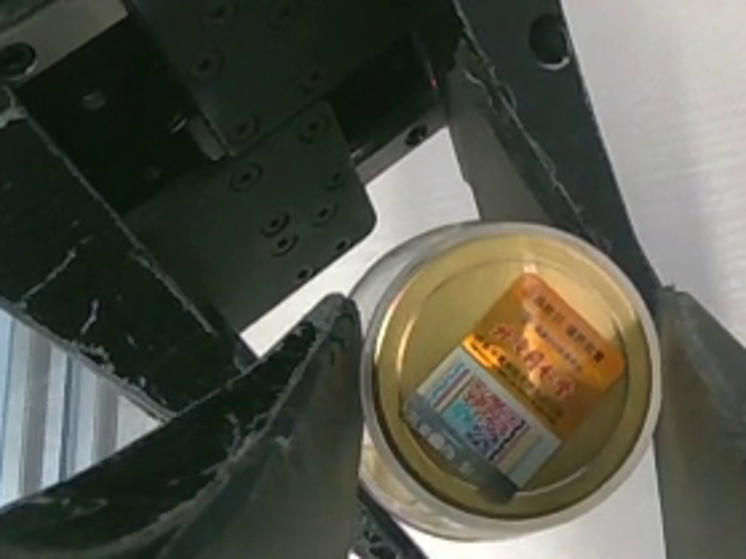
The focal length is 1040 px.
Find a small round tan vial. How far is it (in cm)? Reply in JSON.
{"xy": [512, 343], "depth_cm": 13.4}
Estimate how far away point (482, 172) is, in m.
0.203
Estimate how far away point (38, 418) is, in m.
0.390
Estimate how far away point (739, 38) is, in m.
0.365
